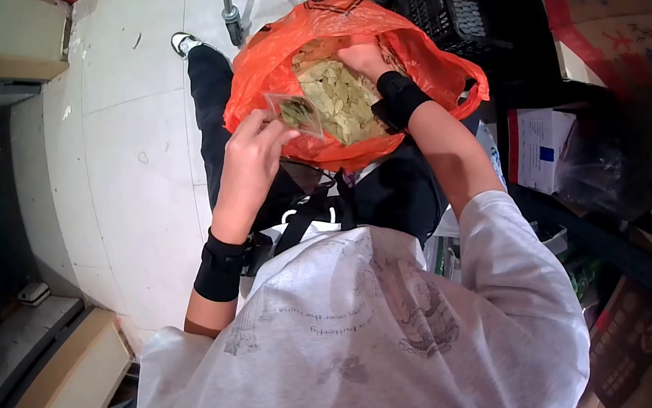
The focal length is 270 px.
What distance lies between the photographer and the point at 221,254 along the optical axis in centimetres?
33.9

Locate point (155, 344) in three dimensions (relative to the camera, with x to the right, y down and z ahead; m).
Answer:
(-0.243, 0.205, 0.299)

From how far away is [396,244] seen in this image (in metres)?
0.428

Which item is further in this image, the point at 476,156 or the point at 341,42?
the point at 341,42

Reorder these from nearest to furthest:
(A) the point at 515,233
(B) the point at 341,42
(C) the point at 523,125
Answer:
(A) the point at 515,233 → (B) the point at 341,42 → (C) the point at 523,125

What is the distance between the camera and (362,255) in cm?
36.0

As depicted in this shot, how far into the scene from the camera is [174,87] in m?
0.905

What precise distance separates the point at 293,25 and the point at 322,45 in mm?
125

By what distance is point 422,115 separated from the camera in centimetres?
37.9

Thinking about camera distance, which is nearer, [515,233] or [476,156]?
[515,233]

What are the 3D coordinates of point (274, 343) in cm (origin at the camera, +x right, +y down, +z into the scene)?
(-5.1, 14.3, 25.2)

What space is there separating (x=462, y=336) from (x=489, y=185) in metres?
0.188

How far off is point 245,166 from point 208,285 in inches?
7.01

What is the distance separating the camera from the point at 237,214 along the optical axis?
0.333 metres

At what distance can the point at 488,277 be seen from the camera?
0.222 metres

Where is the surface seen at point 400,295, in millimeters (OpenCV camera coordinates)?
(86, 104, 293)

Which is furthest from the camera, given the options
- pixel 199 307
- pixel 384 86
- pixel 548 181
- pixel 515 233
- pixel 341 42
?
pixel 548 181

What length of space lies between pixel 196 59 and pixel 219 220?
748 mm

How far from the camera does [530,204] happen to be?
90.2 centimetres

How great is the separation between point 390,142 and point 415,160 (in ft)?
0.201

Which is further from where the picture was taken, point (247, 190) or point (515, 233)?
point (247, 190)

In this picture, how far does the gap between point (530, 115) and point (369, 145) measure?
76.2cm

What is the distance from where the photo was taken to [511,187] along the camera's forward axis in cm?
98.9
